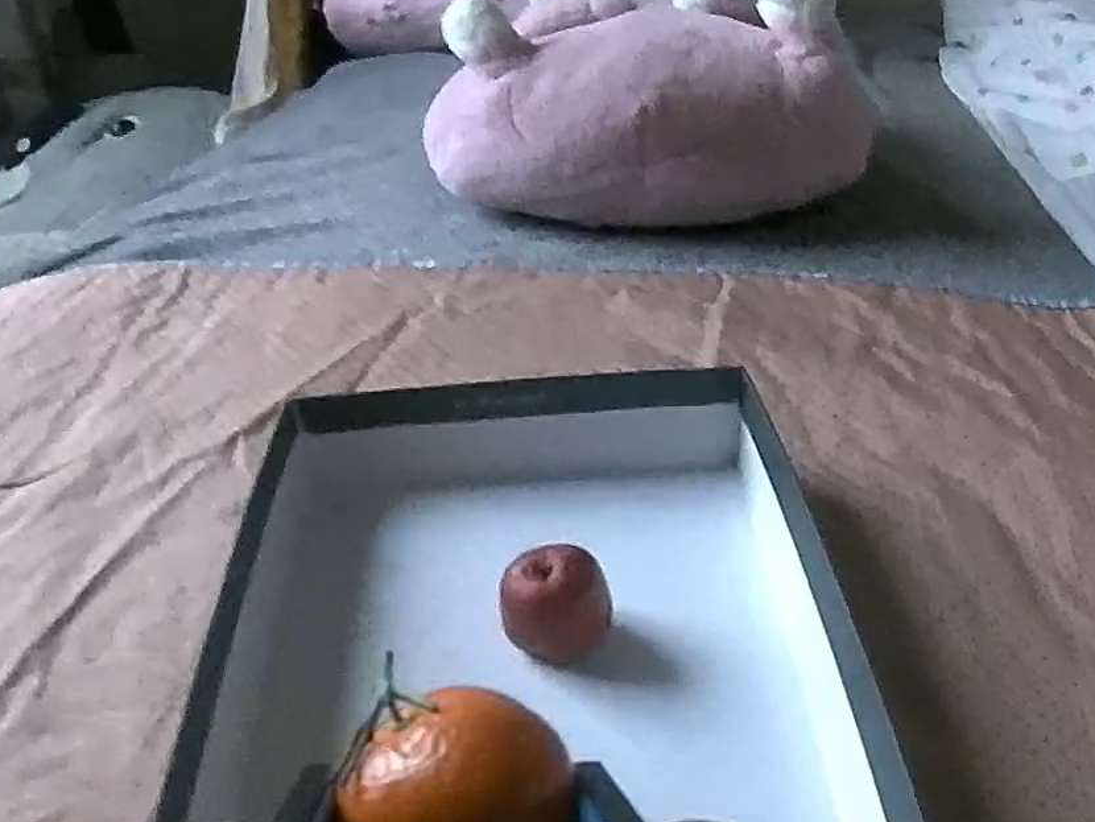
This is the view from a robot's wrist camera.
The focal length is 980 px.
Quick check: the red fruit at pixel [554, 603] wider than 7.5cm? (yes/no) no
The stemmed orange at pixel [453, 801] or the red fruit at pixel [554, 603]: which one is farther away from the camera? red fruit
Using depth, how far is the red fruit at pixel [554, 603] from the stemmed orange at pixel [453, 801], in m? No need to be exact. 0.18
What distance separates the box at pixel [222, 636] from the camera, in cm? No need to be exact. 28
